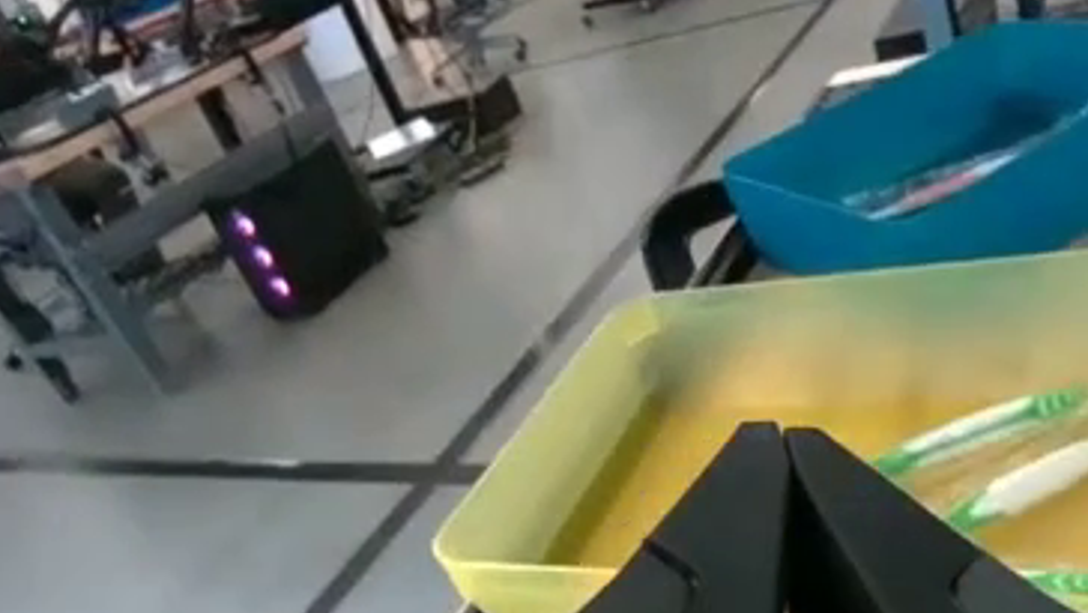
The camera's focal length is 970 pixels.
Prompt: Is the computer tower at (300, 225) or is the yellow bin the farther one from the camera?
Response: the computer tower

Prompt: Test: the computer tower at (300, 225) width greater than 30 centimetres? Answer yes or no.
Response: yes

